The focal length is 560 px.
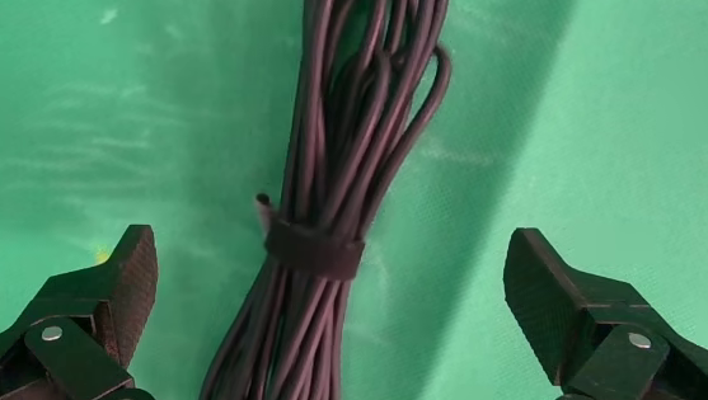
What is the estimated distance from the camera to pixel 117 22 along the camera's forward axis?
0.16 meters

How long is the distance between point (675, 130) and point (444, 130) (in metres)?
0.08

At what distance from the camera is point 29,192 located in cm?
16.4

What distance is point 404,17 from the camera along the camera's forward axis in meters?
0.16

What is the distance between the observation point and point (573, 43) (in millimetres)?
180

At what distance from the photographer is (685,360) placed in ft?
0.36

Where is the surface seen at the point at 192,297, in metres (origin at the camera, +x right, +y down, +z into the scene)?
(-0.054, 0.032, 0.178)

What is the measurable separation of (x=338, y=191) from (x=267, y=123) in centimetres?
3.5

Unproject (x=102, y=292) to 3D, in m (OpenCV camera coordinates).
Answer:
(-0.055, 0.020, 0.116)

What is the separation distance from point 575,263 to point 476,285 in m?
0.04

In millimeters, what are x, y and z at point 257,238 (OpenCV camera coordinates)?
(-31, 12, 177)

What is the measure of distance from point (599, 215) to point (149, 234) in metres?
0.14

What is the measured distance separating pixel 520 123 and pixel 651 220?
0.06 meters

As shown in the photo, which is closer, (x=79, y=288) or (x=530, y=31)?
(x=79, y=288)

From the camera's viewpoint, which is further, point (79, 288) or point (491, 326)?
point (491, 326)

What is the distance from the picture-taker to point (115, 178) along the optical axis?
6.58 inches

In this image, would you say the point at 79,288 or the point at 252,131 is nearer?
the point at 79,288

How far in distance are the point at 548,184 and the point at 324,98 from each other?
0.08m

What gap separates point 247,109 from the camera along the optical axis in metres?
0.17

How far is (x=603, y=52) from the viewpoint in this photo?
0.596 feet

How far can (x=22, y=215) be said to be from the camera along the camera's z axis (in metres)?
0.17
